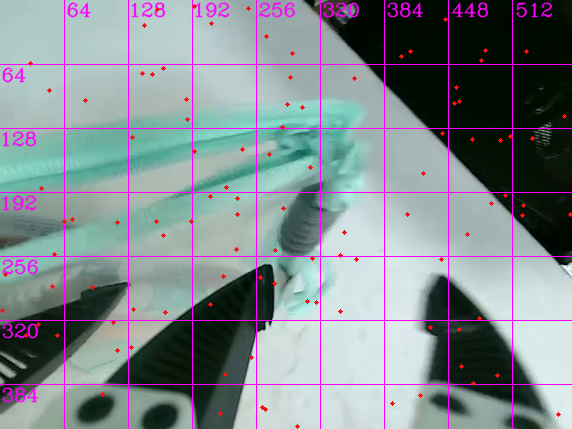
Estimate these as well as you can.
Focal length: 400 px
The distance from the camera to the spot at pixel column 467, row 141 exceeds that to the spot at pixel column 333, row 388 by 19.0 centimetres.
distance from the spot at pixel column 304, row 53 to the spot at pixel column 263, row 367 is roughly 30.1 centimetres
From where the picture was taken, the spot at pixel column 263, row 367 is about 28.9 centimetres away.
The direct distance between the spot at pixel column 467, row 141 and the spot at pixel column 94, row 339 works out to 44.1 centimetres.
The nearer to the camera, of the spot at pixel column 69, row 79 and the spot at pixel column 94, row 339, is the spot at pixel column 94, row 339.
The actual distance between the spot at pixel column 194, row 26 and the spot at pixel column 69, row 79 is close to 12.5 centimetres.
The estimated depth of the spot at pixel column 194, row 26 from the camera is 38.2 centimetres.
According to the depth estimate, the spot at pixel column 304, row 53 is 41.1 centimetres from the camera.
